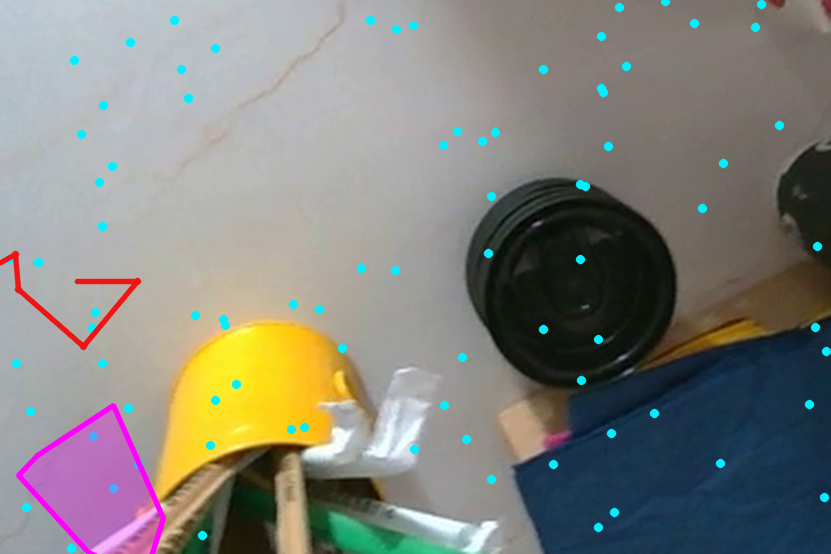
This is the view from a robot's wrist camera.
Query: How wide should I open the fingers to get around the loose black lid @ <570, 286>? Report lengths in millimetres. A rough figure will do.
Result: 100mm
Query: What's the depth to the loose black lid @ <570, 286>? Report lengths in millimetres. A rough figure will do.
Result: 403mm
